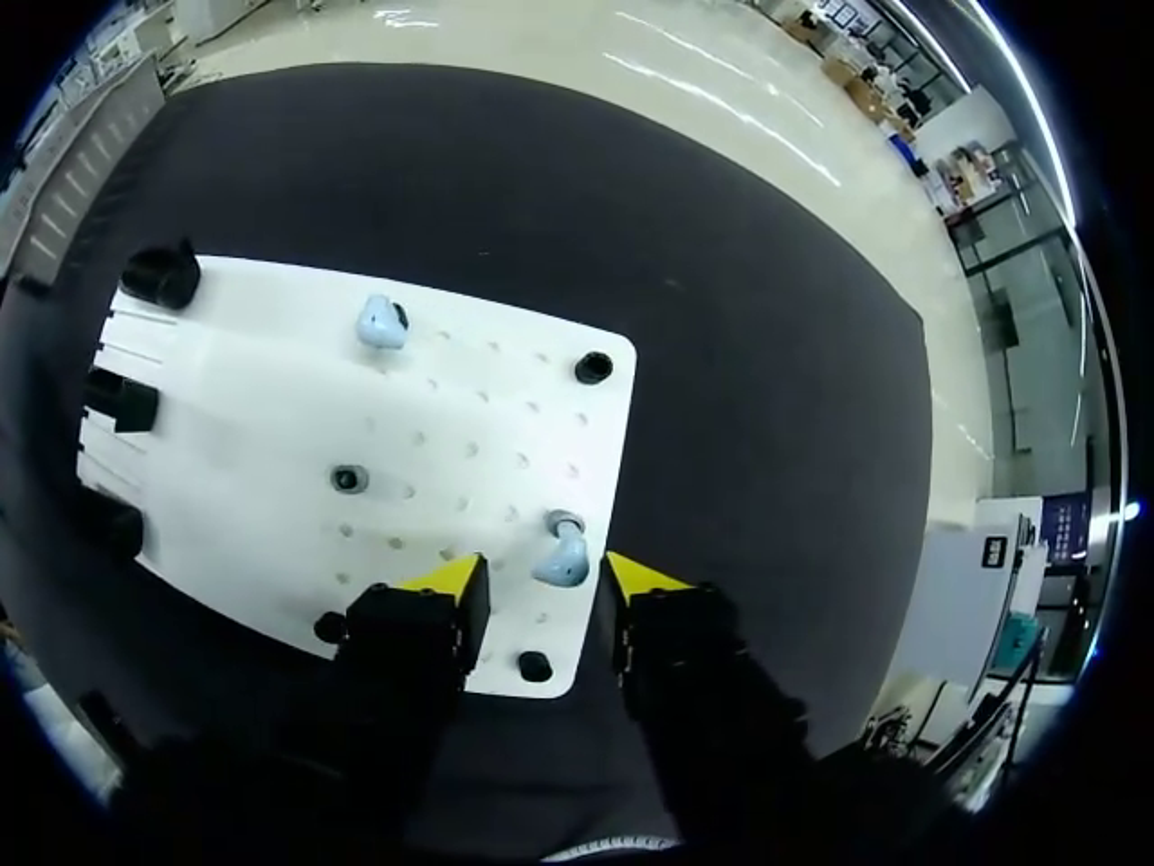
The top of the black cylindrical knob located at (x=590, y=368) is 1.7 cm above the table.
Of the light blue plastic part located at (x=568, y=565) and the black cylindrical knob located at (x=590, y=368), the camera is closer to the light blue plastic part.
